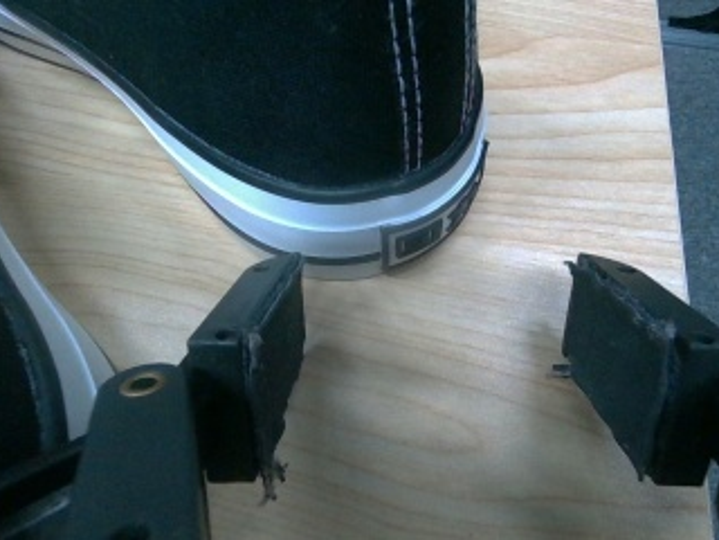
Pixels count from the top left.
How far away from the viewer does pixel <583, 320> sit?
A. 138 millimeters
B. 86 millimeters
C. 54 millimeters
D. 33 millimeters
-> B
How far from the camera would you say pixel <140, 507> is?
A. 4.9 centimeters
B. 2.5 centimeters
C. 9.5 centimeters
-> A
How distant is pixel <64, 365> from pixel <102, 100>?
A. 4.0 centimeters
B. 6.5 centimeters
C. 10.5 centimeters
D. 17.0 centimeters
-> C
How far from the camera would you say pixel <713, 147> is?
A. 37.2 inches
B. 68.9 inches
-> A
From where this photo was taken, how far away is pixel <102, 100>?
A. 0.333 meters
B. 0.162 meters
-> B
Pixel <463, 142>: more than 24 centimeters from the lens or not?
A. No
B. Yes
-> A
